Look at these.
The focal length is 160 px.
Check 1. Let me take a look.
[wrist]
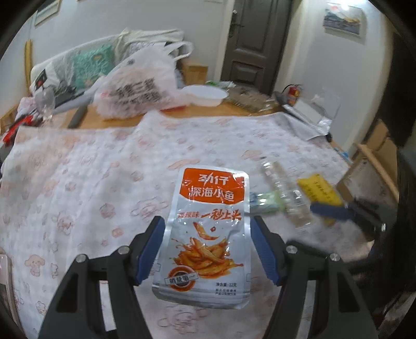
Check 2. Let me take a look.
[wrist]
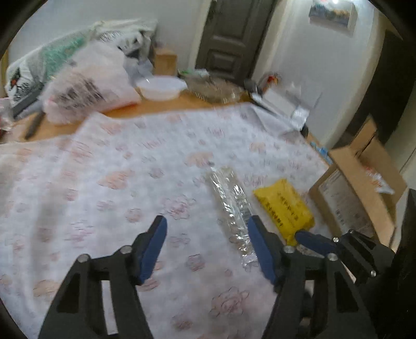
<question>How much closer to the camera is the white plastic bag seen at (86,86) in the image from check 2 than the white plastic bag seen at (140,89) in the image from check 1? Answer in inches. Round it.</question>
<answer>3 in</answer>
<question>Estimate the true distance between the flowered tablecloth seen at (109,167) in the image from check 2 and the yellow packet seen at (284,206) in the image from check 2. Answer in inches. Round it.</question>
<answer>10 in</answer>
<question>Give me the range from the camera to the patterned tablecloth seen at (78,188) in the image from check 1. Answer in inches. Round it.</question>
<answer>7 in</answer>
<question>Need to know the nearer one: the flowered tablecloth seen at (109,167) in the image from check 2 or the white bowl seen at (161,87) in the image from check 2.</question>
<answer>the flowered tablecloth</answer>
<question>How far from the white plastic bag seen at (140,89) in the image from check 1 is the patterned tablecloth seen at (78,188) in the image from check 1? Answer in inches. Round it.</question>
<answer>9 in</answer>
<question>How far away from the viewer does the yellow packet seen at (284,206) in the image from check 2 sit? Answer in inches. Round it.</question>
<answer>8 in</answer>
